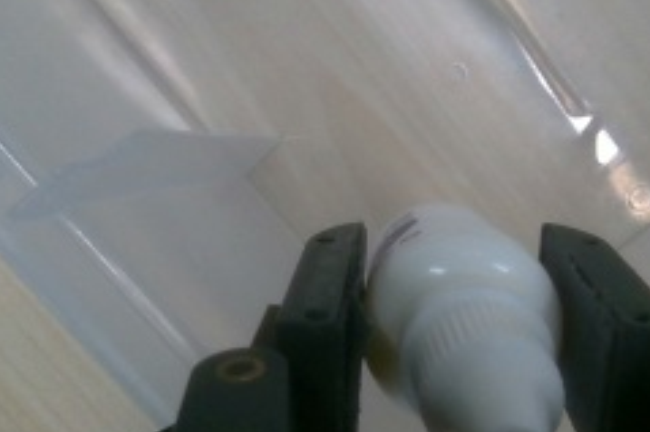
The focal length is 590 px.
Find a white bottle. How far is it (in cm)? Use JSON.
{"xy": [463, 297], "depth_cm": 8.1}
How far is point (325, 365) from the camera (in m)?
0.075
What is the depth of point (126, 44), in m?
0.178
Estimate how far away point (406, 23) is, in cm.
17.4
